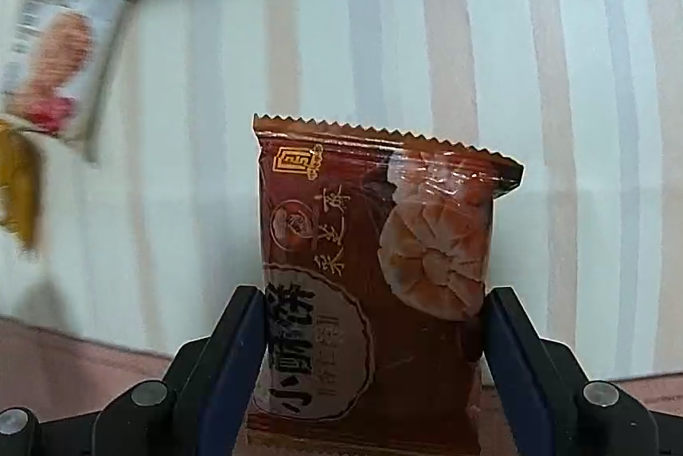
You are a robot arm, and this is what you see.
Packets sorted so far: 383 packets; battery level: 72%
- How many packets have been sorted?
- 383 packets have been sorted so far.
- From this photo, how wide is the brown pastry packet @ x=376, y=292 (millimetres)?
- approx. 50 millimeters
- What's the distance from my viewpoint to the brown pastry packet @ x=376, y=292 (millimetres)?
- approx. 106 millimeters
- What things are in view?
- A brown snack packet, part of another packet, a yellowish item, a striped cloth and two black gripper fingers.
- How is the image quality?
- Somewhat soft and grainy
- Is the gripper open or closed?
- Partly open, around a packet
